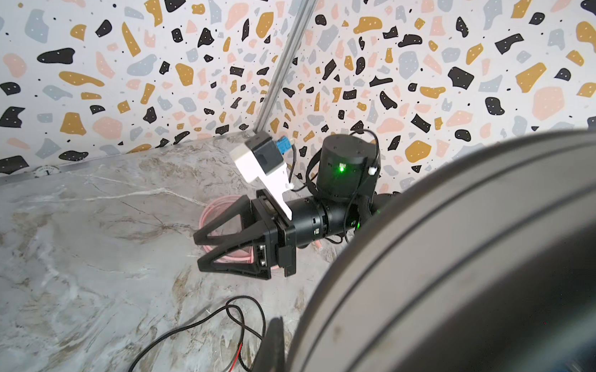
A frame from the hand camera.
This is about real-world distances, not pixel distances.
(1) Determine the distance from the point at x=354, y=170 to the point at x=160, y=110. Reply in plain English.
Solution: They're about 553 mm apart.
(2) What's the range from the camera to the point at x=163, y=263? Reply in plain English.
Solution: Roughly 460 mm from the viewpoint.
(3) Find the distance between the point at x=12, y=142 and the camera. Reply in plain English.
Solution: About 427 mm from the camera.
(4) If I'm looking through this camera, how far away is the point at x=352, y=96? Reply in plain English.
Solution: The depth is 746 mm.
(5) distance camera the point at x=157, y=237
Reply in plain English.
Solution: Looks like 486 mm.
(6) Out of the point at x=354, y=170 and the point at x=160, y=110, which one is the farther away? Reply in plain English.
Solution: The point at x=160, y=110, it's more distant.
